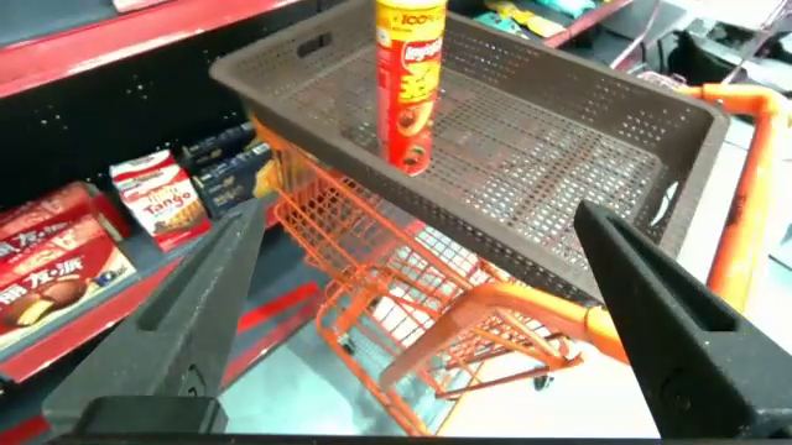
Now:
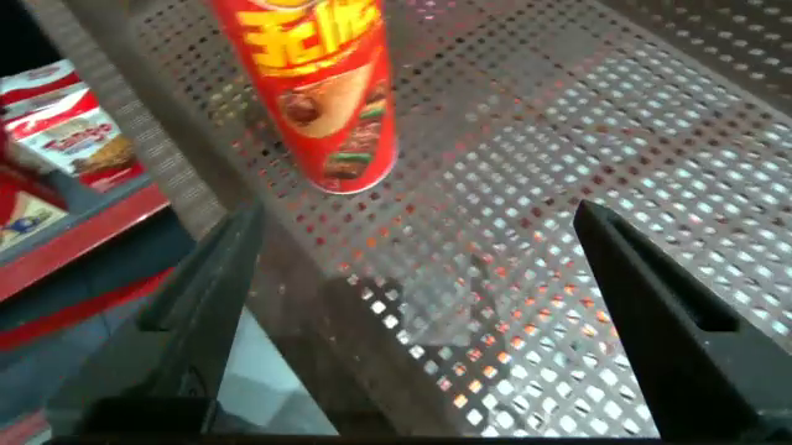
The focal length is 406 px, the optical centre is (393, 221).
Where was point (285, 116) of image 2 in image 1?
[397, 123]
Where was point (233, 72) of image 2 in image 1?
[327, 130]
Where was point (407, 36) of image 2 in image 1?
hidden
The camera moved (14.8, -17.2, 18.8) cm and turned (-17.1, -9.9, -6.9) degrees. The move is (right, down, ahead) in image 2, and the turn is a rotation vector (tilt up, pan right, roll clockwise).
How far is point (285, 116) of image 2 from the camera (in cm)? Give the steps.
In image 1: (397, 123)
Lens distortion: small
Without the rotation = (397, 123) rotated by (17.1, 9.9, 6.9) degrees = (495, -17)
Shift in x = 495 - 285 = 210 px
Pixels from centre = 495 - 393 = 102 px
Depth = (focal length · move right - pixels from centre · move ahead) / shift = (406 · 14.8 - 102 · 18.8) / 210 = (6008.8 - 1917.6) / 210 = 4091.2 / 210 = 19.5 cm
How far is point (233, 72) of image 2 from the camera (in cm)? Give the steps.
In image 1: (327, 130)
Lens distortion: small
Without the rotation = (327, 130) rotated by (17.1, 9.9, 6.9) degrees = (415, -13)
Shift in x = 415 - 233 = 182 px
Pixels from centre = 415 - 393 = 22 px
Depth = (focal length · move right - pixels from centre · move ahead) / shift = (406 · 14.8 - 22 · 18.8) / 182 = (6008.8 - 413.6) / 182 = 5595.2 / 182 = 30.7 cm
